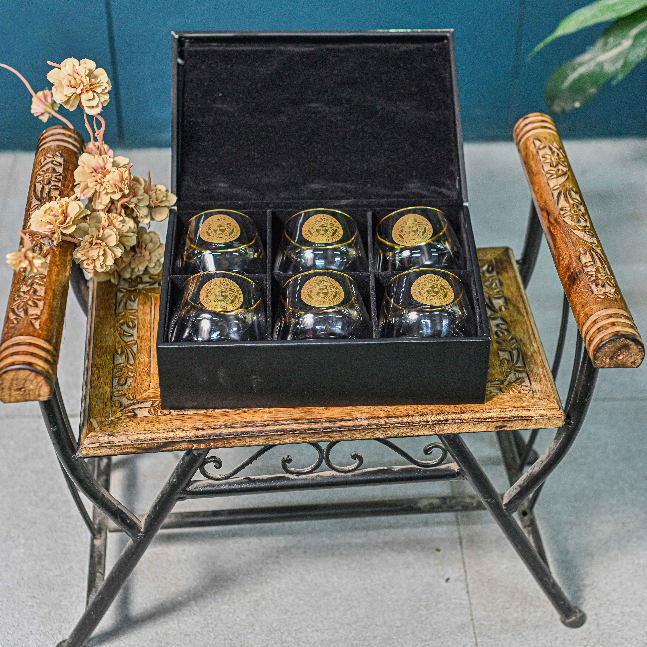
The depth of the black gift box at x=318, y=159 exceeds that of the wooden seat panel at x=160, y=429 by 205 millimeters.
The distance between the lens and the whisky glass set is 1177 millimeters.
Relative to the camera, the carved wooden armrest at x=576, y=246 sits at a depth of 1173 millimeters.
